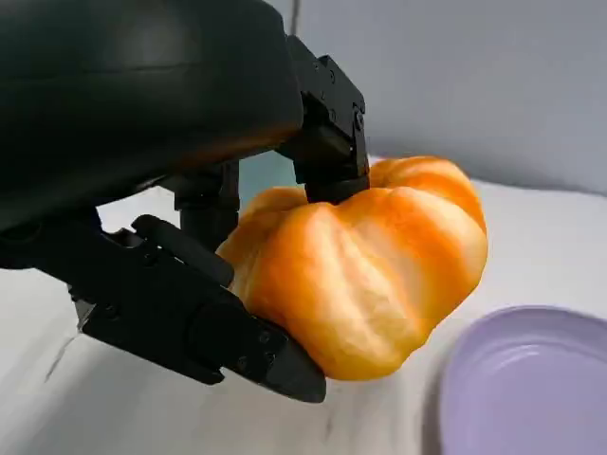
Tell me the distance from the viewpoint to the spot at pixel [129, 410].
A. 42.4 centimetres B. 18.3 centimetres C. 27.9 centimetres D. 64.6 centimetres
B
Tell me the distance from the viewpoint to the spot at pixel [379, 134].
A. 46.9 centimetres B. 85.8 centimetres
A
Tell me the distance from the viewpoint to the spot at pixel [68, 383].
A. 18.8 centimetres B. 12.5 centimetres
A
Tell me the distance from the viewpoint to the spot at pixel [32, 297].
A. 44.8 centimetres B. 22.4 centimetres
B
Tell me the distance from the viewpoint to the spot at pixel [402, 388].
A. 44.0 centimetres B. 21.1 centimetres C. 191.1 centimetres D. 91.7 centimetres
B
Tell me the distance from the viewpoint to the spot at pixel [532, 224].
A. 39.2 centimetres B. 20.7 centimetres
A
